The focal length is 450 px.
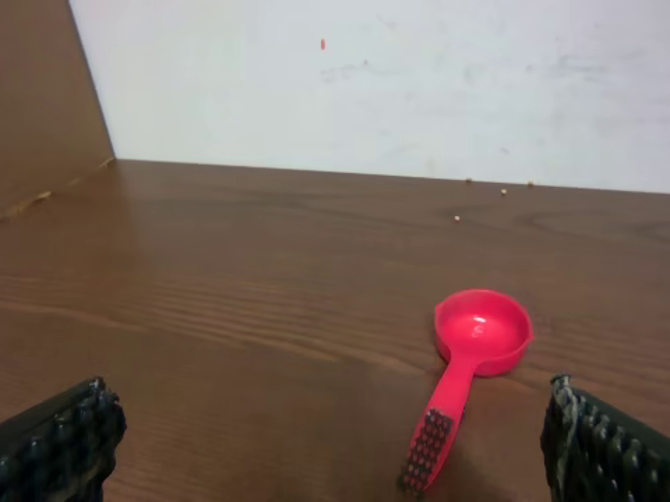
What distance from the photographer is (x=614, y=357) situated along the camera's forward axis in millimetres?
318

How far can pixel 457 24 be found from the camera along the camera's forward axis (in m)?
0.507

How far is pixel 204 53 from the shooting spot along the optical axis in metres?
0.595

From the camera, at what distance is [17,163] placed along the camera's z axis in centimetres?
55.8

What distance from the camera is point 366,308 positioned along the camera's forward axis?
0.375 m

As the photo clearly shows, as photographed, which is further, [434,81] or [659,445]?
[434,81]

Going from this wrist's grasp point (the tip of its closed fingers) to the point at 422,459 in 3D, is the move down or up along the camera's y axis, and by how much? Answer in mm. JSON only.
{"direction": "down", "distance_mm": 82}

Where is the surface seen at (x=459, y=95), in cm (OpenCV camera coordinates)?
(15.0, -18.7, 54.3)

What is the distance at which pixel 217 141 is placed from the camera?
25.80 inches

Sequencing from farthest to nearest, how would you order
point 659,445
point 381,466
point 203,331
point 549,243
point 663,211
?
point 663,211 → point 549,243 → point 203,331 → point 381,466 → point 659,445

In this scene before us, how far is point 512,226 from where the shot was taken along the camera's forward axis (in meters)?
0.483

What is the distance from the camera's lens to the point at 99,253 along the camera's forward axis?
1.538 feet

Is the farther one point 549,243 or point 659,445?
point 549,243

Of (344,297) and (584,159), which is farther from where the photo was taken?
(584,159)

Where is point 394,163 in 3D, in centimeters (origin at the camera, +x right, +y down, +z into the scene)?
(7.9, -11.6, 60.5)

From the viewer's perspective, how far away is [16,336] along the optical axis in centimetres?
36.0

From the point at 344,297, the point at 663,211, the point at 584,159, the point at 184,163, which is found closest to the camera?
the point at 344,297

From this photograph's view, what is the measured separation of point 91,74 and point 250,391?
573mm

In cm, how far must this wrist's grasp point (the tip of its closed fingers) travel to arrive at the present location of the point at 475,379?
23.8

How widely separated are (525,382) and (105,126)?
2.205 ft

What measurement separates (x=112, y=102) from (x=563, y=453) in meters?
0.734

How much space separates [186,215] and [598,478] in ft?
1.678

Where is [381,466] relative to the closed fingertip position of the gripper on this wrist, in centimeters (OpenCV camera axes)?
(2.7, 8.8, 16.0)

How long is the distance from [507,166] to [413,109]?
138mm

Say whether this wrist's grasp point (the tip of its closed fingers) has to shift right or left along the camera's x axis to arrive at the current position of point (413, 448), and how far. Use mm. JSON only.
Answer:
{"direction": "right", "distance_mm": 46}

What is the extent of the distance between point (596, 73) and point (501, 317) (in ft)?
1.107

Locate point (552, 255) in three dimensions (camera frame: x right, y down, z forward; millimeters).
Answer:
(208, 5, 432)
